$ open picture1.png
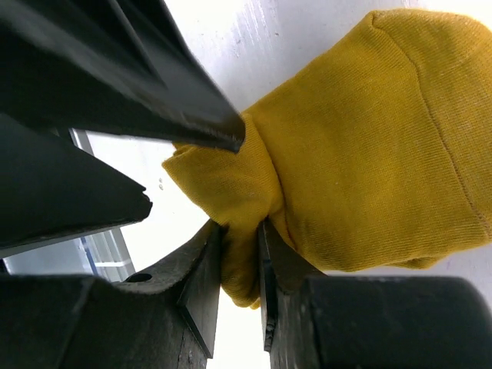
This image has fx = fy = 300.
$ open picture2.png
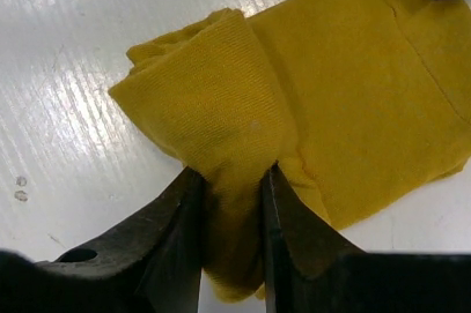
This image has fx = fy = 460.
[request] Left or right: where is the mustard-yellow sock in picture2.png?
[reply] Right.
